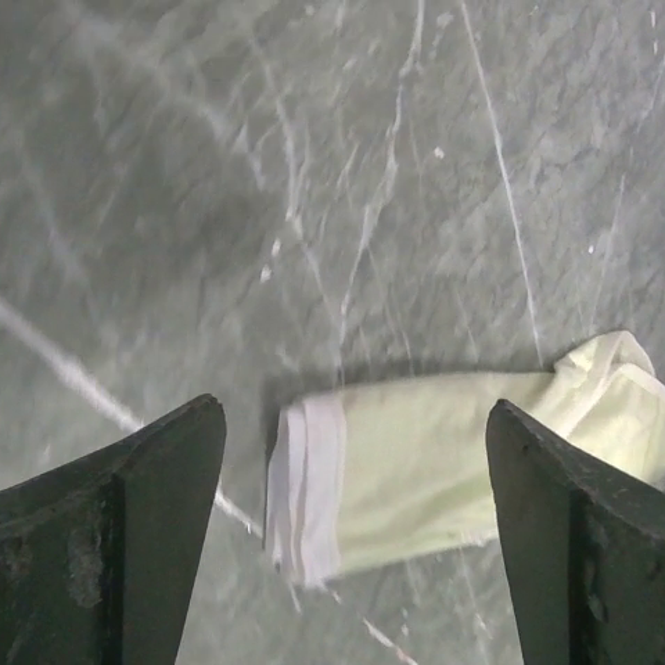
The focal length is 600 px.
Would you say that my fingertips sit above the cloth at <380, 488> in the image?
yes
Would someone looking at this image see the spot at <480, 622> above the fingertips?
no
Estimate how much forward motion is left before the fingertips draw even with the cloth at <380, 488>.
2.2 centimeters
